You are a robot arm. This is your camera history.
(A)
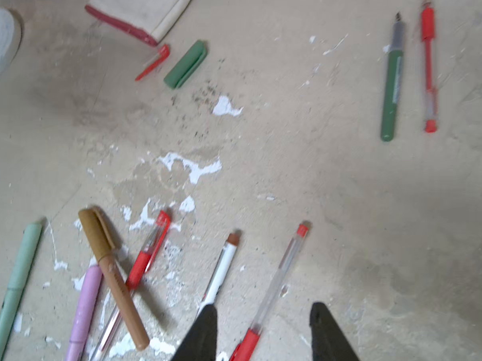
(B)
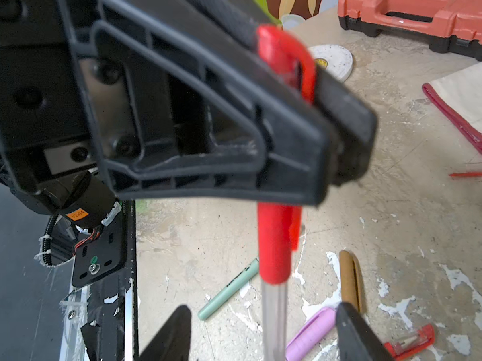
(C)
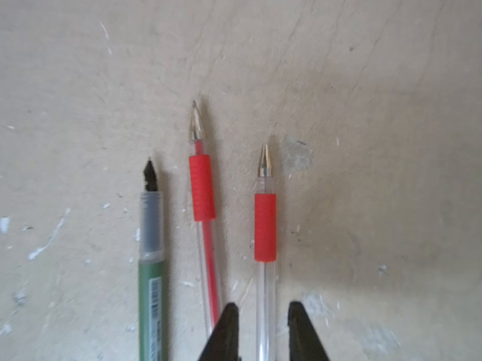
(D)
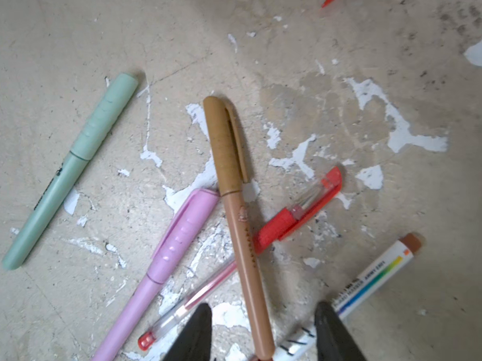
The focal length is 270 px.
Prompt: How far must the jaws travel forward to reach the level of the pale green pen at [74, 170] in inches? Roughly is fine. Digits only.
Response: 3

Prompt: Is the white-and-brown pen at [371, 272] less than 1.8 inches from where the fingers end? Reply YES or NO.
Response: NO.

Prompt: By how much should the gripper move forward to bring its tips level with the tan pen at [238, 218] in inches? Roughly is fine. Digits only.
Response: 2

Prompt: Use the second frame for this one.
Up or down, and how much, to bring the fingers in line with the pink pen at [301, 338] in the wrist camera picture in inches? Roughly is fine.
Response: 6 down

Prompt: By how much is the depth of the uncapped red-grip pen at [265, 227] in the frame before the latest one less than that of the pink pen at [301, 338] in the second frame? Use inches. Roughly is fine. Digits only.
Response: 4

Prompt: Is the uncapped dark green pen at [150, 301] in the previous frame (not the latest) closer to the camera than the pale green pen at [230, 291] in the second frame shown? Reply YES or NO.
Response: YES.

